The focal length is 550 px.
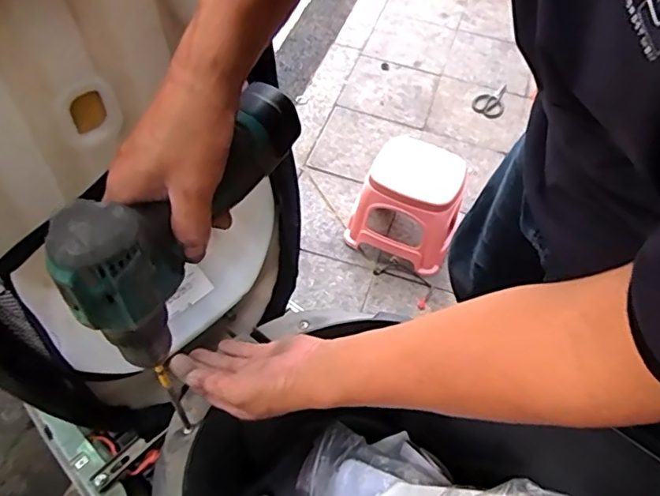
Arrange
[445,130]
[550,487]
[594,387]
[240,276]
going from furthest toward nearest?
[445,130] > [240,276] > [550,487] > [594,387]

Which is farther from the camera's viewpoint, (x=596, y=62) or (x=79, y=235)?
(x=79, y=235)

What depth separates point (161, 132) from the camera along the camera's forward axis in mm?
337

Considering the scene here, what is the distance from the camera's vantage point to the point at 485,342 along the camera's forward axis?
13.02 inches

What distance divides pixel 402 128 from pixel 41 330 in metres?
1.419

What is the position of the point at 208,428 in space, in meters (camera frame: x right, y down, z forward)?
(-0.116, 0.171, 0.527)

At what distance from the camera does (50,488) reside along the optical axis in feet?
3.500

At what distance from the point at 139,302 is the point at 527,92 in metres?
1.770

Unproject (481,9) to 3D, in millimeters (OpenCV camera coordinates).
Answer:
(587, -921, 2144)

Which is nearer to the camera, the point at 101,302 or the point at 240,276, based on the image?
the point at 101,302

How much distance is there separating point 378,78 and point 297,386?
156.5 centimetres

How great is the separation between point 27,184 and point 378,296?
3.230 feet

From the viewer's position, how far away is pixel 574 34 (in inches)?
8.87

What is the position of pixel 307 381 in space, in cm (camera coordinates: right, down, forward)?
(-1.7, 10.5, 43.5)

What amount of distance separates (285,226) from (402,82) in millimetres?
1330

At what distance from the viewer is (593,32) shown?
21.3 centimetres

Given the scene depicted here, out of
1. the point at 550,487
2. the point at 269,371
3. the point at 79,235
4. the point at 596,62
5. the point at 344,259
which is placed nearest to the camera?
the point at 596,62

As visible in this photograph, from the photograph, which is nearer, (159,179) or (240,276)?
(159,179)

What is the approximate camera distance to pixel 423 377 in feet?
1.160

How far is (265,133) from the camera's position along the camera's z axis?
394 millimetres

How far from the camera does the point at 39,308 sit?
0.492 meters

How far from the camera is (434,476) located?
622 mm

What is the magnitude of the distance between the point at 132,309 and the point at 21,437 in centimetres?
95.2
